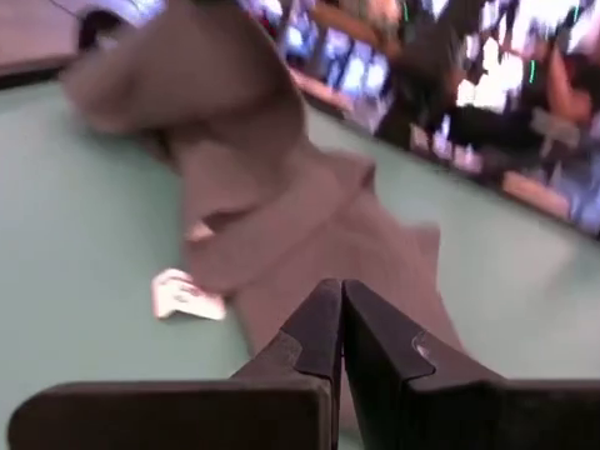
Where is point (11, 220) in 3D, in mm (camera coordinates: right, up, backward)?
(-203, 3, -284)

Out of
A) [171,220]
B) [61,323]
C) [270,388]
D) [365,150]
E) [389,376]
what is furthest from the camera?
[365,150]

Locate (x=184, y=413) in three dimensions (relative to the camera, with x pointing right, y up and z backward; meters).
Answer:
(-0.010, -0.017, -0.036)

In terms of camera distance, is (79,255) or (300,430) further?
(79,255)

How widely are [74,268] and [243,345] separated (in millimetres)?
124

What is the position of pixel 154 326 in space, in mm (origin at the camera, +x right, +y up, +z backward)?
(-91, -64, -252)

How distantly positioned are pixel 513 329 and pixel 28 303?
1.288ft

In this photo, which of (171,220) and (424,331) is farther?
(171,220)

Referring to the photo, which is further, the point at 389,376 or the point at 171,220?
the point at 171,220

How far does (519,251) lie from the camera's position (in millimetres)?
513

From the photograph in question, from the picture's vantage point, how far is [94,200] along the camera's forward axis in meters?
0.33

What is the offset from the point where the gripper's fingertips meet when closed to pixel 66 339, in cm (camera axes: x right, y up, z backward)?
(-14.2, -4.4, -11.7)

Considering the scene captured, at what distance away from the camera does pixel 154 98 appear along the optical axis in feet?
1.23

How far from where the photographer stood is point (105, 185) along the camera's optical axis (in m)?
0.35

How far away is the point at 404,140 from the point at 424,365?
66.6 cm

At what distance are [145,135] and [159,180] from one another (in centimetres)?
8.2

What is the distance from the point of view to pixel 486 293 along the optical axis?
1.354ft

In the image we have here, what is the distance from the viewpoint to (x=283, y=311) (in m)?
0.29

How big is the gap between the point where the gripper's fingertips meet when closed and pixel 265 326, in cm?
17.7

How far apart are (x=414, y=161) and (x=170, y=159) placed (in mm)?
393

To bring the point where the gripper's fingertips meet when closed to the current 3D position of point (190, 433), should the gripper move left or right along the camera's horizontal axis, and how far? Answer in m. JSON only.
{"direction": "left", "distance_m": 0.021}

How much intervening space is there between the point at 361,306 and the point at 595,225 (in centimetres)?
67.5

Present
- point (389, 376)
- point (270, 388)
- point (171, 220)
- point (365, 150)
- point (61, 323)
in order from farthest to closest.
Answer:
point (365, 150), point (171, 220), point (61, 323), point (389, 376), point (270, 388)

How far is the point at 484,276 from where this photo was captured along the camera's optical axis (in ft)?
1.43

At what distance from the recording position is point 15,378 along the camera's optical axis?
0.661ft

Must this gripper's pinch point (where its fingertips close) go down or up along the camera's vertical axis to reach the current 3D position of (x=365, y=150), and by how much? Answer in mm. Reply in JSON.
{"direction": "up", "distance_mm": 133}

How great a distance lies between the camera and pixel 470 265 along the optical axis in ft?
1.46
